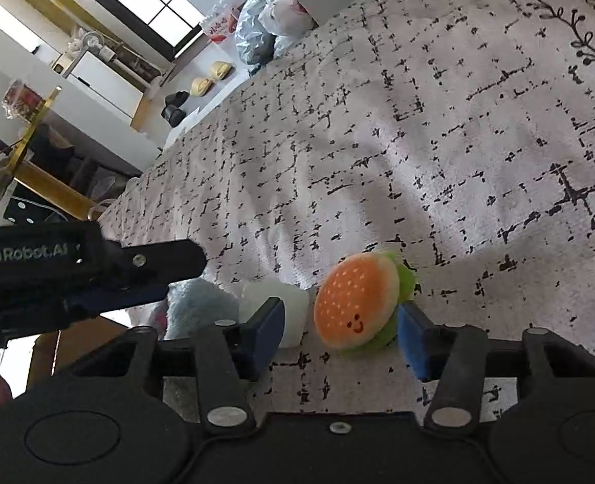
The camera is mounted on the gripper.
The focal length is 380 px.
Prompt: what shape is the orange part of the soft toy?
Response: a rounded dome, like a bun

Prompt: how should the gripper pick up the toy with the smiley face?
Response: squeeze it gently from both sides

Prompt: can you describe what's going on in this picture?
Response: a black gripper is hovering over a pale cloth with dark cracked-looking markings, with a smiling plush toy in front of its jaws. a white item and something fuzzy and greyish blue sit off to the left. behind the cloth there's a cluttered room with shoes on the floor and some plastic bags.

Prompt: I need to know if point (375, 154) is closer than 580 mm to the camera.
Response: yes

